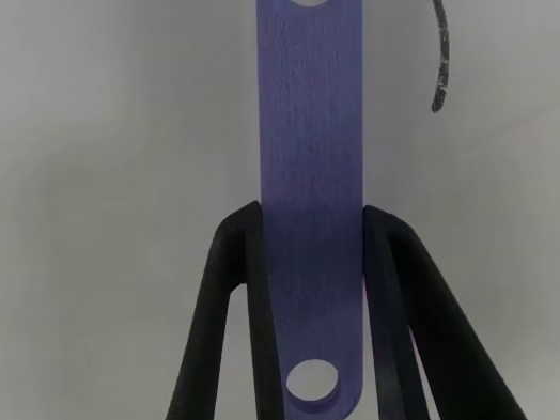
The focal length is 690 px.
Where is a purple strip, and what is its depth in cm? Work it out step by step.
Location: (308, 33)
Edge pixels: (261, 175), (361, 175)
Apparent size = 361 - 261 = 100 px
Actual size ≈ 1.8 cm
Depth = focal length · actual size / apparent size = 690 · 1.8 / 100 = 12.4 cm
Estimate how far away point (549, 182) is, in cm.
14.6
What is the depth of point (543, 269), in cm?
14.8
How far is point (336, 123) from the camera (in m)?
0.121
